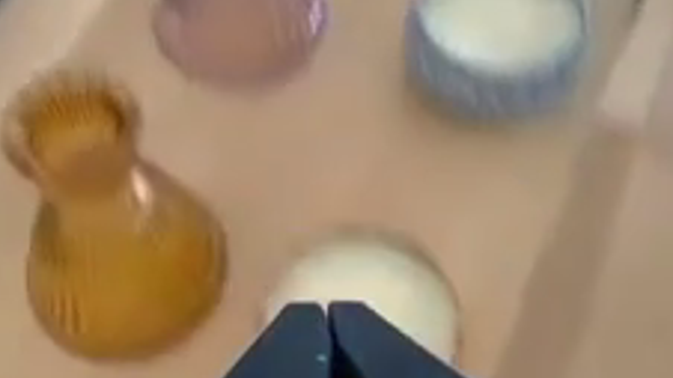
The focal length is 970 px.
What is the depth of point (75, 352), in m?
0.319
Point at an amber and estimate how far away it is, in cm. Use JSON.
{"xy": [123, 239], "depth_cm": 29.6}
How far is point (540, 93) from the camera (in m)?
0.330
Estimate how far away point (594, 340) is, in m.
0.458
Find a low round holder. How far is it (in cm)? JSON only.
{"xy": [501, 13], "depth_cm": 34.3}
